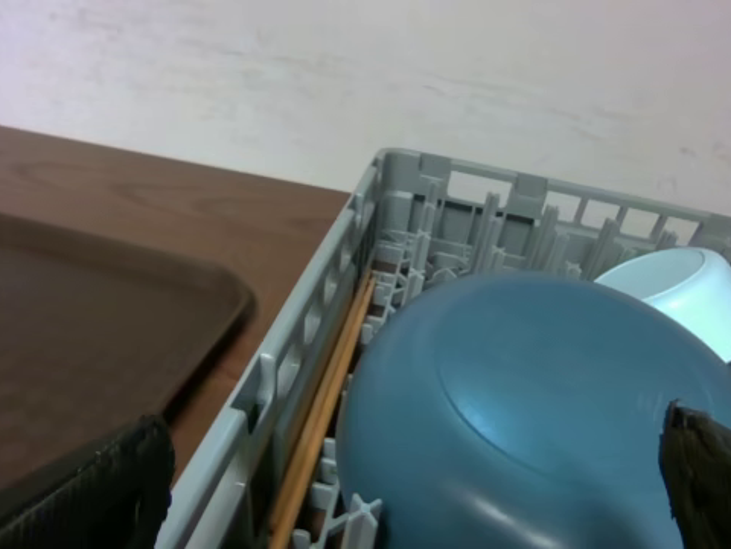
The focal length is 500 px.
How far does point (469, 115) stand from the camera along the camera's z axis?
551mm

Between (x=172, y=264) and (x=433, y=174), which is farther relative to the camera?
(x=433, y=174)

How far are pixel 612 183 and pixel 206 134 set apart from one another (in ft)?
1.617

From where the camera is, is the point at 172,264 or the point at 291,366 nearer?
the point at 291,366

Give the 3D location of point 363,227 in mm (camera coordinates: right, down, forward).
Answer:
(-1, -37, 400)

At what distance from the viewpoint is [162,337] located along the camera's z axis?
35.6 centimetres

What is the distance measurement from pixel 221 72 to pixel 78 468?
1.909 ft

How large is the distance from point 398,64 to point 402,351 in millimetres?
418

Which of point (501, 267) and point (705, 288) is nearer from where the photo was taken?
point (705, 288)

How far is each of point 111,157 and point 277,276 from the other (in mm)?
322

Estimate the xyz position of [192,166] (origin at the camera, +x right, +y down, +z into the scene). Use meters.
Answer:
(-0.211, -0.132, 0.626)

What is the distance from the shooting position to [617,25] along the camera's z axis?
48.2 centimetres

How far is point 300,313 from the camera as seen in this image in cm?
24.6

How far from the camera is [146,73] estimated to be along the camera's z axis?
1.954ft

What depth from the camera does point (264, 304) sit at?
16.11 inches

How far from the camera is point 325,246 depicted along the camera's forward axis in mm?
299

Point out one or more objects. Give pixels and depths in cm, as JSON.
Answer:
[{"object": "dark-blue bowl", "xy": [533, 412], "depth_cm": 18.2}, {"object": "chopsticks", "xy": [322, 412], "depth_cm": 28.5}]

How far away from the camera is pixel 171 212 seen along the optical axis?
519 millimetres
